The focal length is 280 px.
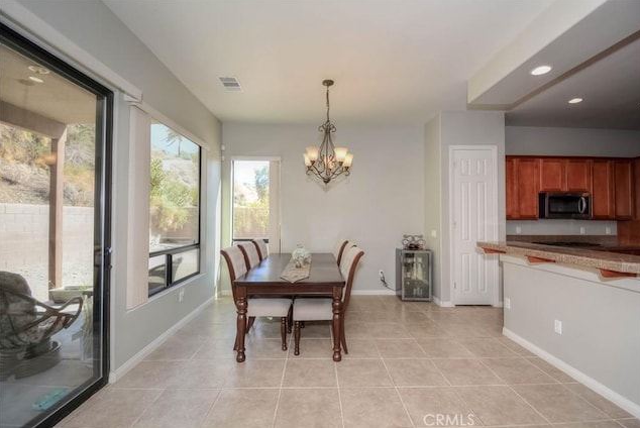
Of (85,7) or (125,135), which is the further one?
(125,135)

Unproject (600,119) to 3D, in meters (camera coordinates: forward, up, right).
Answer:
(4.19, 1.42, 4.22)

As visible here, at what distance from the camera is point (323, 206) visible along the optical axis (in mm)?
4726

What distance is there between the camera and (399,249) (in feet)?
14.9

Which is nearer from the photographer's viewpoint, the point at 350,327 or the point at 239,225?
the point at 350,327

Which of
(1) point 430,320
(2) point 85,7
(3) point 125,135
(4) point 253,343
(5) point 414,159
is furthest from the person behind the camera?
(5) point 414,159

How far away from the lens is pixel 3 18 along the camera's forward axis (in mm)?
1381

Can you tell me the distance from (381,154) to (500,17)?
106 inches

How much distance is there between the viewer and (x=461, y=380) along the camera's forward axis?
87.4 inches

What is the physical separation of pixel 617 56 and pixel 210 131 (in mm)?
4638

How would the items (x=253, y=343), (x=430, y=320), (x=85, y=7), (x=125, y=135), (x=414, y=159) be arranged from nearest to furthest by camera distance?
1. (x=85, y=7)
2. (x=125, y=135)
3. (x=253, y=343)
4. (x=430, y=320)
5. (x=414, y=159)

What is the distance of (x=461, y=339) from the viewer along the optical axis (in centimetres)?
297

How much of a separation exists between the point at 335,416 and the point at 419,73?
322 centimetres

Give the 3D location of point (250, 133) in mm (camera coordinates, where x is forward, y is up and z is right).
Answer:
(4710, 1354, -1165)

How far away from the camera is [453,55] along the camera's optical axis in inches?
105

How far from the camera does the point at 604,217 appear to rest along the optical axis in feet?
14.2

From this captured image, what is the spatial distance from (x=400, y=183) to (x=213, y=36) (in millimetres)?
3429

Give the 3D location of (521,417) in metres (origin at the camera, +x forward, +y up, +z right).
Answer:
(1.81, -1.32, 1.31)

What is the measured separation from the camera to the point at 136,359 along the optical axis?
8.03 feet

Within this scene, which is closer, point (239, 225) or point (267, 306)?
point (267, 306)

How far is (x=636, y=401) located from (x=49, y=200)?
13.1 ft

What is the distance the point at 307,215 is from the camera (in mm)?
4712

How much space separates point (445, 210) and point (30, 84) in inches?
173
